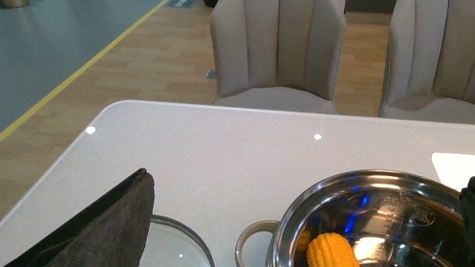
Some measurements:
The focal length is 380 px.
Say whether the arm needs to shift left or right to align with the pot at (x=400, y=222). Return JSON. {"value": "right"}
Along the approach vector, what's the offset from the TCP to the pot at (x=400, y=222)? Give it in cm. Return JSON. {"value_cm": 21.9}
